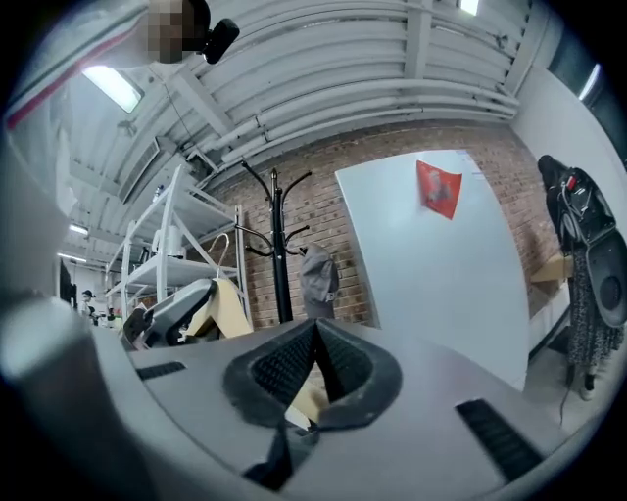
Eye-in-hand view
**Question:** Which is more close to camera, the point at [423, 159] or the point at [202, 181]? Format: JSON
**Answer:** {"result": "point at [423, 159]"}

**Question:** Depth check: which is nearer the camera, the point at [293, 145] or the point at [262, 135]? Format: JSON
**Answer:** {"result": "point at [262, 135]"}

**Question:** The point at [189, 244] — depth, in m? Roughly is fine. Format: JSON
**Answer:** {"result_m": 1.33}

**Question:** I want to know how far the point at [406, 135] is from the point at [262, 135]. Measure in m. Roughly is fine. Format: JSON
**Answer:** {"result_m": 1.32}

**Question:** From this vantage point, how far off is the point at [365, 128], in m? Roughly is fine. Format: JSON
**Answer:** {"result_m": 1.18}

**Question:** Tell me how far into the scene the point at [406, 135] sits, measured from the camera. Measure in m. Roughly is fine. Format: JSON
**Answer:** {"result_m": 1.07}

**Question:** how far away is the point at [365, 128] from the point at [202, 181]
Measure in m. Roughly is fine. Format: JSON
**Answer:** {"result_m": 1.80}

